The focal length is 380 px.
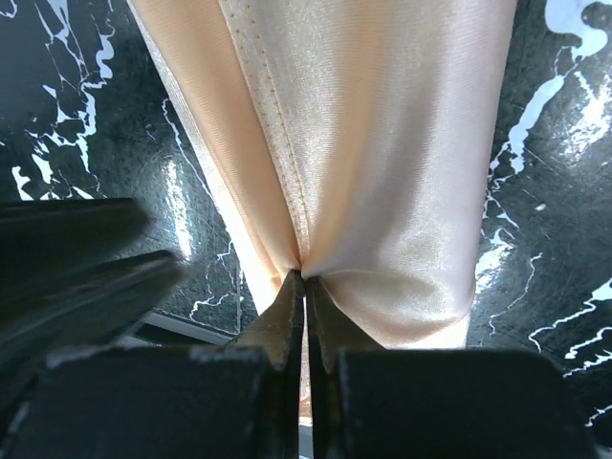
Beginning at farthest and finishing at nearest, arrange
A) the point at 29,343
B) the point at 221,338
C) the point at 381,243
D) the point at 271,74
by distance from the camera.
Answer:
1. the point at 221,338
2. the point at 381,243
3. the point at 271,74
4. the point at 29,343

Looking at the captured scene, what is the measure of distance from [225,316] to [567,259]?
153mm

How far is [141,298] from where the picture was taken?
3.82 inches

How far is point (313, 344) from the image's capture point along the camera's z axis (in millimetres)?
81

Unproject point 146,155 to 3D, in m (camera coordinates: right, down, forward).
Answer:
(-0.058, -0.028, 0.133)

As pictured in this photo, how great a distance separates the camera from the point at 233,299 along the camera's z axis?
183mm

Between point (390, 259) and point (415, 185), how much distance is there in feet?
0.10

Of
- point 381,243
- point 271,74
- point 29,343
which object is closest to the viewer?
point 29,343

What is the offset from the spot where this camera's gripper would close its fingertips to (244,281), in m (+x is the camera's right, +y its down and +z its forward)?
(-0.028, 0.002, 0.021)

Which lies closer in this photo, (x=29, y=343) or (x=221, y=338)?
(x=29, y=343)

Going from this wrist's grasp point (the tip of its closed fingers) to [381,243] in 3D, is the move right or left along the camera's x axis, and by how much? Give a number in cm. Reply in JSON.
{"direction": "right", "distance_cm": 2.5}

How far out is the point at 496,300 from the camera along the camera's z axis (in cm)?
13.6

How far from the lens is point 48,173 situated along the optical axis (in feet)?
0.51

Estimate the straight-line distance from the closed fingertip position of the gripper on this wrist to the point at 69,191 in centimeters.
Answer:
10.9

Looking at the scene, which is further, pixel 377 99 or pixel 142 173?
pixel 142 173

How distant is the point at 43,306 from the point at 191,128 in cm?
6.6

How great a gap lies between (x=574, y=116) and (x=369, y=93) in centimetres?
4.9

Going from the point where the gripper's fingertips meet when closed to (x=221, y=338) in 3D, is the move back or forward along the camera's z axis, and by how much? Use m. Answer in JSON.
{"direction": "forward", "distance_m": 0.065}

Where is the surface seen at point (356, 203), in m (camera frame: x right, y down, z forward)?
(0.014, -0.009, 0.115)

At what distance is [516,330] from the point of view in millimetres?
145

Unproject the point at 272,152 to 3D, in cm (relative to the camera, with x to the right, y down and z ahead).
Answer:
(-1.1, -2.5, 11.4)

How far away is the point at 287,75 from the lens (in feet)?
0.32

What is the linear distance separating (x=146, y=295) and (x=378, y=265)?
7.2 cm

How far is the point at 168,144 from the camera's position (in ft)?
0.42

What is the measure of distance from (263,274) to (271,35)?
0.09m

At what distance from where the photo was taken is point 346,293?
0.447ft
